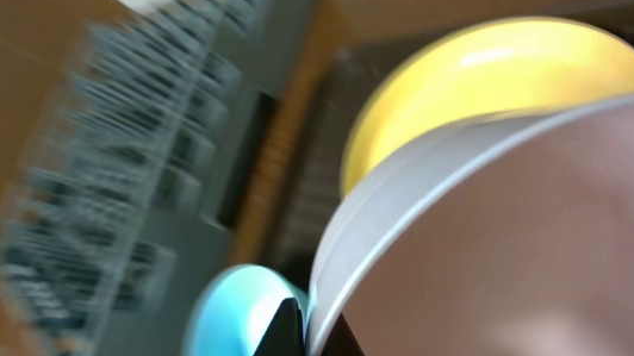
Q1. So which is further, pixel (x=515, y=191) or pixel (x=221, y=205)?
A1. Pixel (x=221, y=205).

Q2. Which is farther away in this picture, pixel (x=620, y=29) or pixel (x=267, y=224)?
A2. Pixel (x=267, y=224).

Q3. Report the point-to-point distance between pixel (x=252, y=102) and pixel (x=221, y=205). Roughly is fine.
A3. About 11 centimeters.

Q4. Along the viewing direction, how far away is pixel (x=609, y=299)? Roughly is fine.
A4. About 13 centimeters.

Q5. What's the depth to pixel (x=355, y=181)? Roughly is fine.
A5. About 30 centimeters.

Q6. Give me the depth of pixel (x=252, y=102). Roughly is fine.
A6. About 40 centimeters.

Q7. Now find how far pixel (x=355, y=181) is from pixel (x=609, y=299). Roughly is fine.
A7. About 18 centimeters.

